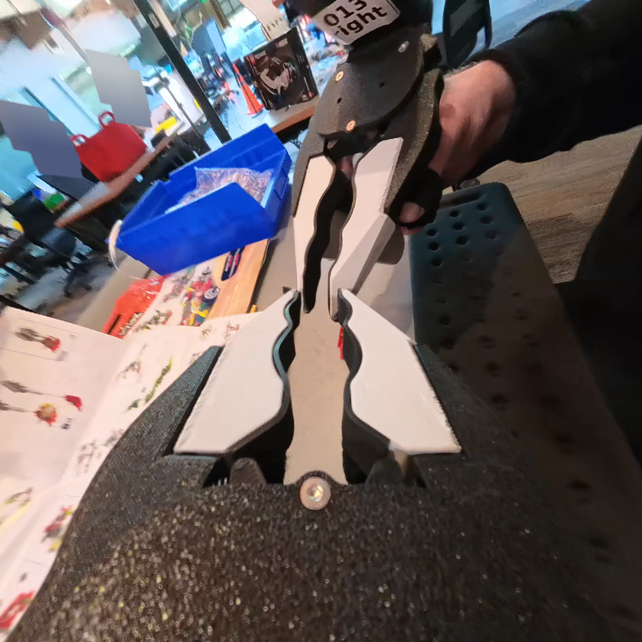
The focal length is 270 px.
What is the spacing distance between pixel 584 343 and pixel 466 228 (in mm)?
132

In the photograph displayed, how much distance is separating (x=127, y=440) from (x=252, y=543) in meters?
0.04

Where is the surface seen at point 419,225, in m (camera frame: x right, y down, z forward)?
(0.064, -0.062, 0.174)

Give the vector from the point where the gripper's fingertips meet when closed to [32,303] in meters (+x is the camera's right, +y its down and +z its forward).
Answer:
(-4.146, -0.241, 3.716)

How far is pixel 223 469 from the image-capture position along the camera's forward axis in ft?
0.20

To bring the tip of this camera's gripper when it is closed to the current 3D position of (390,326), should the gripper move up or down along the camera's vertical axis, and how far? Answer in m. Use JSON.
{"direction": "down", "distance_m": 0.017}

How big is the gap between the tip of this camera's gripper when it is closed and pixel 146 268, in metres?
0.61

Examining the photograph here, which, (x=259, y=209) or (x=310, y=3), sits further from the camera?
(x=259, y=209)

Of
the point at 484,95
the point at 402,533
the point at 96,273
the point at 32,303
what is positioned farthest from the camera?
the point at 32,303

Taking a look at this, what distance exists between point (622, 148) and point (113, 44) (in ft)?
23.80

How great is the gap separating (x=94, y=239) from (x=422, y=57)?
4011 millimetres

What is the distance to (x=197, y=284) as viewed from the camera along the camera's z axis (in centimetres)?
44.2

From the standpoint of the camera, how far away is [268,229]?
16.82 inches

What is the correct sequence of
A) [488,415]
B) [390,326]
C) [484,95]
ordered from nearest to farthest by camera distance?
[488,415] < [390,326] < [484,95]

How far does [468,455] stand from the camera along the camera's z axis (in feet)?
0.20

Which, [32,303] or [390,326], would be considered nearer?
[390,326]

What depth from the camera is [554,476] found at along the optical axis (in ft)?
0.45

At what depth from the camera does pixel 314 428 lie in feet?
0.74

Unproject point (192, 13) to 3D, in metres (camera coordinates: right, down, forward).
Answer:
(-2.000, -4.765, 4.179)

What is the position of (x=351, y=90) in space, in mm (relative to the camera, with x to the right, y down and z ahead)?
(18, -139, 162)

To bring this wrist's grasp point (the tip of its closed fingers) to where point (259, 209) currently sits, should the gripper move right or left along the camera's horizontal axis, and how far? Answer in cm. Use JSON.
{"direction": "left", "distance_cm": 9.1}

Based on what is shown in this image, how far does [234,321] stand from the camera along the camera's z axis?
12.87 inches

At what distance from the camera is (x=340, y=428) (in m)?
0.21

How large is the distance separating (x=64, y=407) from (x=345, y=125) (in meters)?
0.44

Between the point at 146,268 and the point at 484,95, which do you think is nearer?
the point at 484,95

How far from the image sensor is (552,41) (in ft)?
0.57

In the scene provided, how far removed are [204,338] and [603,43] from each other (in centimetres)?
41.4
